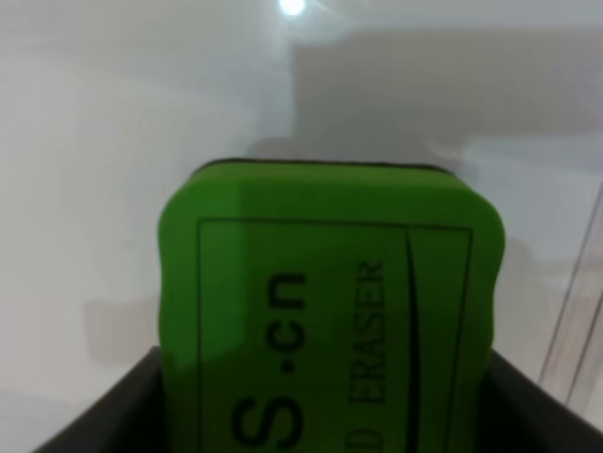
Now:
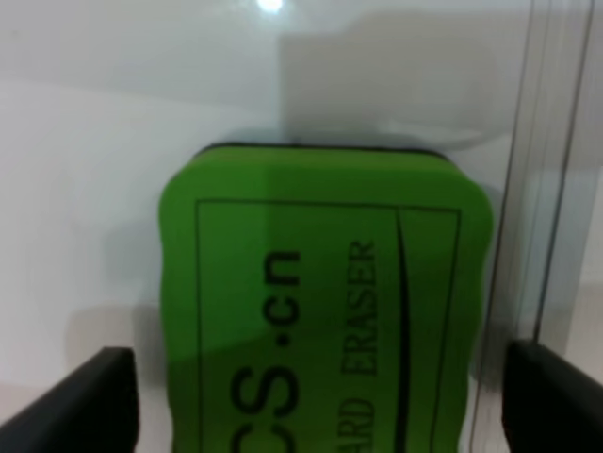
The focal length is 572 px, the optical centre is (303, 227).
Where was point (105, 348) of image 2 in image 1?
on the gripper
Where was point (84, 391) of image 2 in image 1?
on the gripper
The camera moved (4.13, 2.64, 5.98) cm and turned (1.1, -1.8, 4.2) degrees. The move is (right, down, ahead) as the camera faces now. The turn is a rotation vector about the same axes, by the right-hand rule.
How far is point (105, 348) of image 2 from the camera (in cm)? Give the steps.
Same point in image 1: it moves with the camera, so can't triangulate
Depth ≈ 11.7 cm
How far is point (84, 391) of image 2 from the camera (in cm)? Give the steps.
Same point in image 1: it moves with the camera, so can't triangulate
Depth ≈ 9.7 cm
